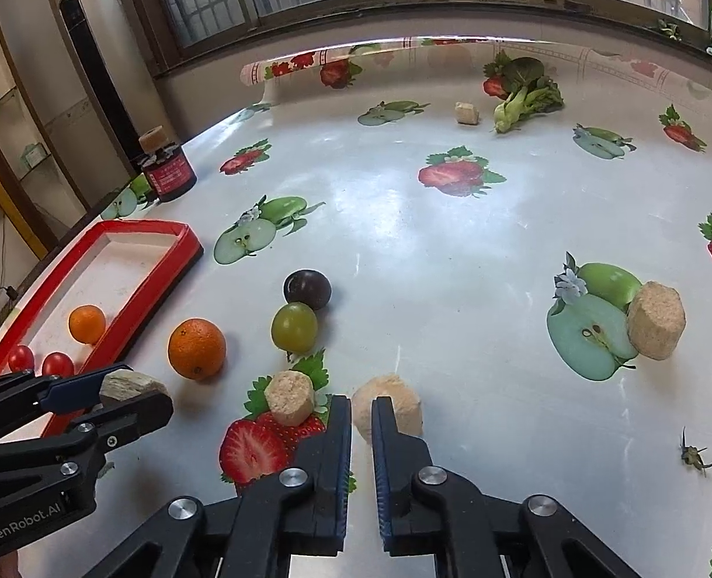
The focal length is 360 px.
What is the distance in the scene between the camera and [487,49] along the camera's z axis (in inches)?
15.74

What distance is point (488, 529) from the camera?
0.058 metres

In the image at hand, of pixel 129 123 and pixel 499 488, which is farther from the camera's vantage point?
pixel 129 123

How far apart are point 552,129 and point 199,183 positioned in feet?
1.388

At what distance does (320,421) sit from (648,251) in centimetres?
24.7

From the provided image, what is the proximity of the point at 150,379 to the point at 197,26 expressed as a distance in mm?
2243

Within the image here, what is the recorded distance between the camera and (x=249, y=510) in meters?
0.064

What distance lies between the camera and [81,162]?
1545mm

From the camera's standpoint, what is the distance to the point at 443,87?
17.72 inches

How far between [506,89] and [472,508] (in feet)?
1.647

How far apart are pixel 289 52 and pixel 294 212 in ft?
4.488

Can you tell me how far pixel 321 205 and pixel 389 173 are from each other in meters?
0.069

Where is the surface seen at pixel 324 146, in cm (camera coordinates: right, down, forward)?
(-3.6, -16.2, 38.7)

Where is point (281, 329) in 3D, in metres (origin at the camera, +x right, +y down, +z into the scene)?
(-0.039, 0.021, 0.187)

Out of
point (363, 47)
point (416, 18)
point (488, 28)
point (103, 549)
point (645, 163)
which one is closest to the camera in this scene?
point (103, 549)

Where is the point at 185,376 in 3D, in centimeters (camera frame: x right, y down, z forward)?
(-10.0, 5.0, 18.9)

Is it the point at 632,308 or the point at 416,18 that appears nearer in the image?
the point at 632,308

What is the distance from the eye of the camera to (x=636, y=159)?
0.273 m

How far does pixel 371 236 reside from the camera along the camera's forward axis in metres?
0.256

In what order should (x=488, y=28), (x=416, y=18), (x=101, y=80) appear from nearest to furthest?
(x=488, y=28)
(x=416, y=18)
(x=101, y=80)

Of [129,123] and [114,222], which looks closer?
[114,222]

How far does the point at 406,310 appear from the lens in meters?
0.204

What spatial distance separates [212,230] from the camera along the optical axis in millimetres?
315
